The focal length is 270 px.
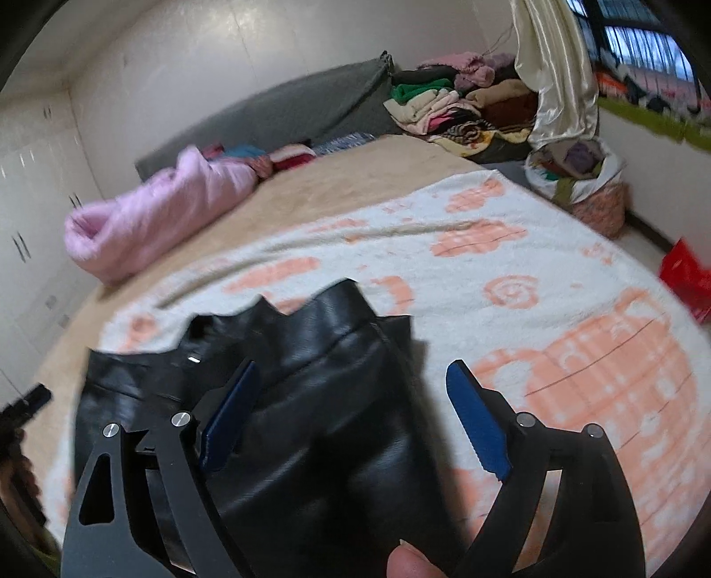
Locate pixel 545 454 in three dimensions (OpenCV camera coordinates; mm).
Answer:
(52, 44, 50)

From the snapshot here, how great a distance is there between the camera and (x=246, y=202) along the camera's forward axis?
108.7cm

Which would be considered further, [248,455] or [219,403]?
[248,455]

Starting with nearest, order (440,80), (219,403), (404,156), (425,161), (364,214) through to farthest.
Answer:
(219,403) < (364,214) < (425,161) < (404,156) < (440,80)

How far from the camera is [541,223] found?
13.43 inches

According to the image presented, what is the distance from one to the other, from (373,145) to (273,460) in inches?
60.46

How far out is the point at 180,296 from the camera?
0.483 metres

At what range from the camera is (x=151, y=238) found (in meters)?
0.804

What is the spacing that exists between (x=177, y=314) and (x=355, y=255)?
1.153ft

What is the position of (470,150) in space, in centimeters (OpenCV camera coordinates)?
(60.3, -72.8, 117.4)

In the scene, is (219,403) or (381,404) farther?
(381,404)

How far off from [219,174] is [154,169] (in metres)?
1.333

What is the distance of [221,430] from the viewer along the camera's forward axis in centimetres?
7.2

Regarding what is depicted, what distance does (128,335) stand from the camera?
1.386 ft

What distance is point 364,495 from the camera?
0.410 feet

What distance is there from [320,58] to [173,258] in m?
1.780

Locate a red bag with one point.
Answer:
(686,278)

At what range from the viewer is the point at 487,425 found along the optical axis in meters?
0.072
